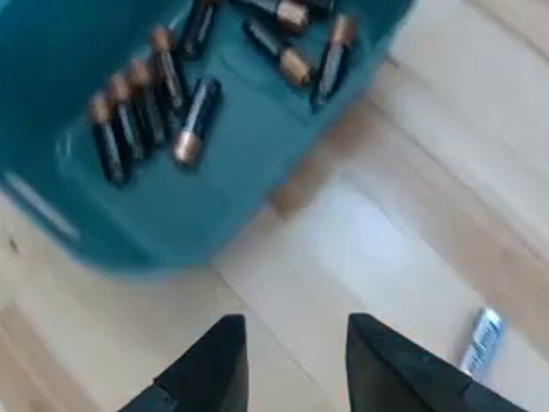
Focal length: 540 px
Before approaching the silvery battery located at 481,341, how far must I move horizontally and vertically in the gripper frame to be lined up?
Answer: Move the gripper 9.9 cm to the right and 6.9 cm down.
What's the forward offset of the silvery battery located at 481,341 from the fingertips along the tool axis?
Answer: I'd say 12.0 cm.
